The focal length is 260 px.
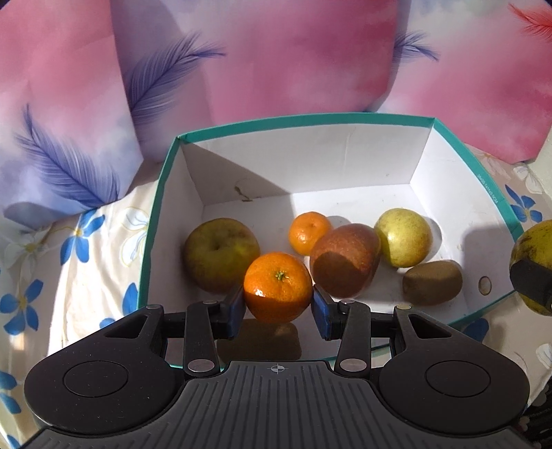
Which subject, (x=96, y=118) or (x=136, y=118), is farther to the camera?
(x=136, y=118)

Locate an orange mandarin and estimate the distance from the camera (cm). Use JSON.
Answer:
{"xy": [277, 286], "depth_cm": 12.6}

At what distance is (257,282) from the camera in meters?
0.128

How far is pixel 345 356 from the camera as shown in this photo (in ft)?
0.217

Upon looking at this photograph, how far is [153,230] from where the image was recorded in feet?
0.550

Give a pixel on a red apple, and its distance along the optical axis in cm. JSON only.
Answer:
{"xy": [344, 264], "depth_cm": 19.4}

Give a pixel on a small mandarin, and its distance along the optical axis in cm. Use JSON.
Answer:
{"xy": [308, 233], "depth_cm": 23.8}

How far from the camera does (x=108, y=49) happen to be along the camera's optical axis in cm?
19.3

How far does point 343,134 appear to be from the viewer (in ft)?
0.818

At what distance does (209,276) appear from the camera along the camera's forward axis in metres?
0.203

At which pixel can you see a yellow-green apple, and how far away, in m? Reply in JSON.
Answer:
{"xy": [403, 236], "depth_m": 0.212}

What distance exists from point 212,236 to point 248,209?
0.095 metres

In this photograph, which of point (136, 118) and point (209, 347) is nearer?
point (209, 347)

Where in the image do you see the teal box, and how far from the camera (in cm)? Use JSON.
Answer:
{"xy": [344, 119], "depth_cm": 23.6}

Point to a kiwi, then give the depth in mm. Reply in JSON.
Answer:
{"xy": [432, 281], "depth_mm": 203}

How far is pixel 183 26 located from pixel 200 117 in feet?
0.459

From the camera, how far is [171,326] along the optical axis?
0.088 m

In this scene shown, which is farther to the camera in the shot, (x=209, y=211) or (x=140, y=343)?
(x=209, y=211)

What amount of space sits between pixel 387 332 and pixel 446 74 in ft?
1.485

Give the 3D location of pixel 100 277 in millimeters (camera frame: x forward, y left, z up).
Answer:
(258, 215, -60)

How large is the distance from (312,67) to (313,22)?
0.072 meters

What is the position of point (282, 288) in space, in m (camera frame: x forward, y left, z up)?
(0.125, -0.003, -0.030)

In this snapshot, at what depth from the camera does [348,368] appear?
6.1 cm
